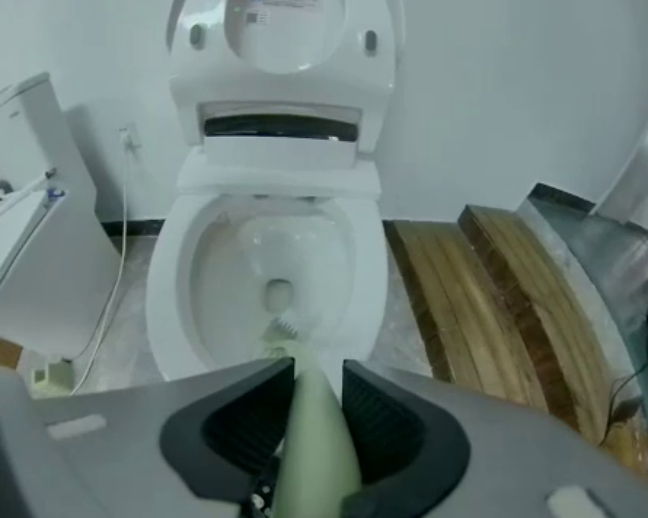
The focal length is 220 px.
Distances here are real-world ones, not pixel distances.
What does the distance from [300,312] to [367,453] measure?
0.412 metres

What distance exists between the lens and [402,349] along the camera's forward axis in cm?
63.2

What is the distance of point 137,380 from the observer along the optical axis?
1.546ft

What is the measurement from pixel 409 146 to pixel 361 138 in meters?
0.334

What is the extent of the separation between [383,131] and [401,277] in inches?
20.06

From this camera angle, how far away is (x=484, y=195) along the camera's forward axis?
799mm

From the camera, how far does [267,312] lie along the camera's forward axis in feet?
1.609

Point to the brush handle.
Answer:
(309, 467)

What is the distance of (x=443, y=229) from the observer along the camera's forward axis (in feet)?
2.844

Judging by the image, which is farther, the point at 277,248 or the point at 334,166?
the point at 277,248

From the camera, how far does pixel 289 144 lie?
1.213ft

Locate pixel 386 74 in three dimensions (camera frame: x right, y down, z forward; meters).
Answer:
(0.109, -0.314, 0.298)

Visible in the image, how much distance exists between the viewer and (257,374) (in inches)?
3.37

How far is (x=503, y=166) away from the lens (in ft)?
2.247

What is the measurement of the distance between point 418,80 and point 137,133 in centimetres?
82.5

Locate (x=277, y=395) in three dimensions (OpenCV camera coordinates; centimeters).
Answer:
(-2.2, 6.4, 9.2)

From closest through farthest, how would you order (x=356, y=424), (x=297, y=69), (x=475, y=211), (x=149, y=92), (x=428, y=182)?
(x=356, y=424) → (x=297, y=69) → (x=149, y=92) → (x=428, y=182) → (x=475, y=211)

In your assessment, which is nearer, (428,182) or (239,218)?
(239,218)
